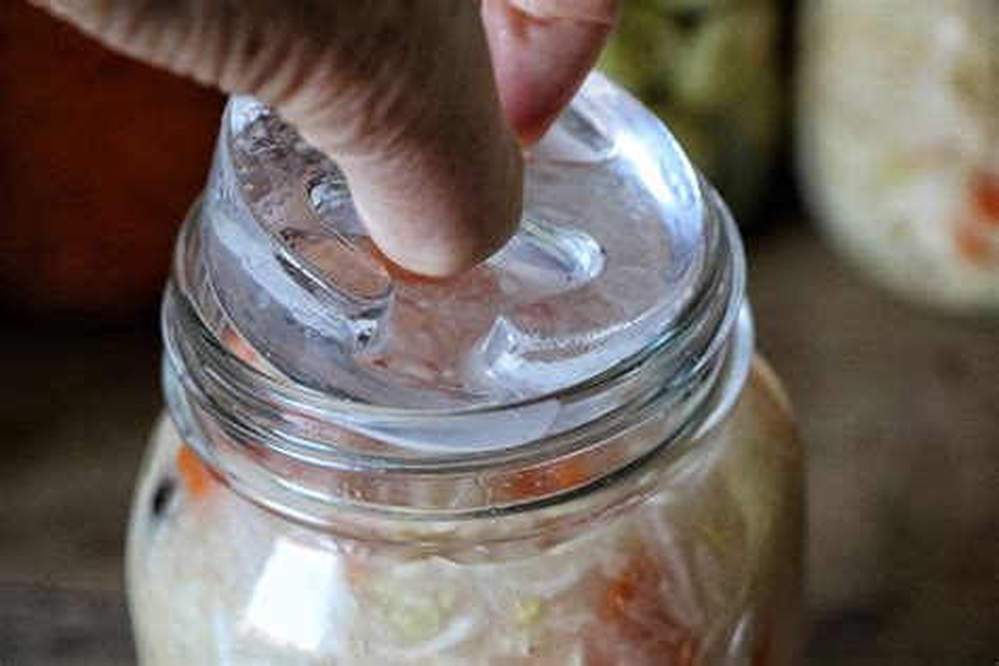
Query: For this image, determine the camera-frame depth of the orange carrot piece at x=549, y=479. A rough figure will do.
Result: 35 centimetres
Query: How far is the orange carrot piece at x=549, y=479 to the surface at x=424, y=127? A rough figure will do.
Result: 8 centimetres
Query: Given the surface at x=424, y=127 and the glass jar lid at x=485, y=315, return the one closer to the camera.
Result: The surface at x=424, y=127
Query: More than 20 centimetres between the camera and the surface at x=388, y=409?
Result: Yep
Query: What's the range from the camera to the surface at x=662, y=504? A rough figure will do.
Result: 37 centimetres
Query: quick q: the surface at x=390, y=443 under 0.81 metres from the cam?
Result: Yep
